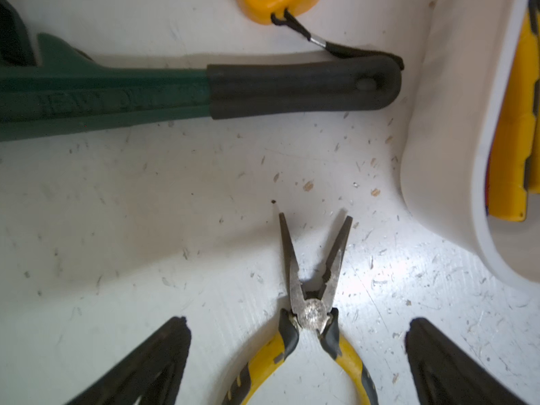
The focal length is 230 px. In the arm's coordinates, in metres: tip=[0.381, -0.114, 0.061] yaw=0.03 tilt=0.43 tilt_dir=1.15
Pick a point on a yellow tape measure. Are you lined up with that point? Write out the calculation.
Yellow tape measure: pixel (262, 10)
Spot straight below the gripper: (285, 283)
Error right in the image ≈ -0.012 m
Error up in the image ≈ 0.133 m
Image right, in the arm's axes = (cos(yaw), sin(yaw)) = (cos(0.03), sin(0.03)) = (1.000, 0.030)
Image up, in the arm's axes = (-sin(yaw), cos(yaw)) = (-0.030, 1.000)
Move = error right * image right + error up * image up = -0.012 * (1.000, 0.030) + 0.133 * (-0.030, 1.000) = (-0.016, 0.133) m
Target = tip + move = (0.381, -0.114) + (-0.016, 0.133) = (0.365, 0.019) m
Length of the move = sqrt((-0.016)^2 + 0.133^2) = 0.134 m
Lined up (within 0.02 m)? 0.134 >= 0.02, so no
